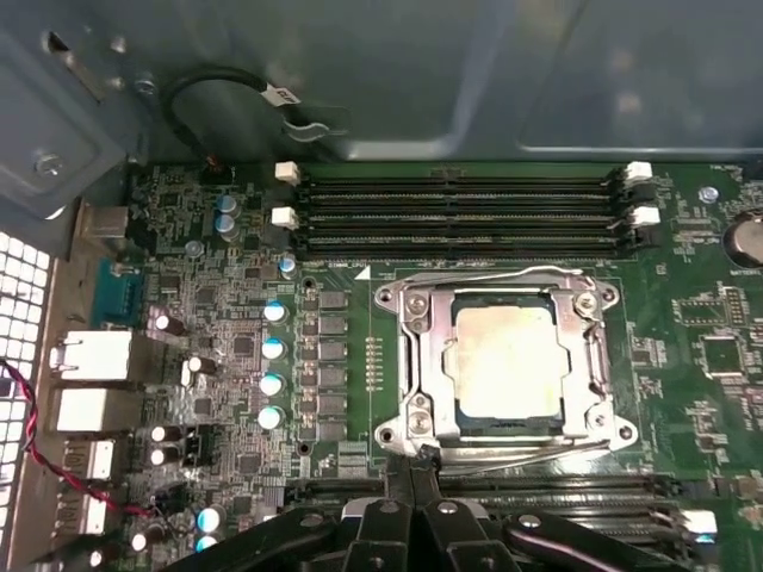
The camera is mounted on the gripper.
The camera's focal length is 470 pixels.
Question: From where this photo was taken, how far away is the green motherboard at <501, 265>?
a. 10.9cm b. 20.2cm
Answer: b. 20.2cm

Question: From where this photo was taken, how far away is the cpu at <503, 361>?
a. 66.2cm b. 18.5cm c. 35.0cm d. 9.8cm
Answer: b. 18.5cm

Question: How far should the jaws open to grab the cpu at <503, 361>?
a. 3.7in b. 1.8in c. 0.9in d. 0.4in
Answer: b. 1.8in

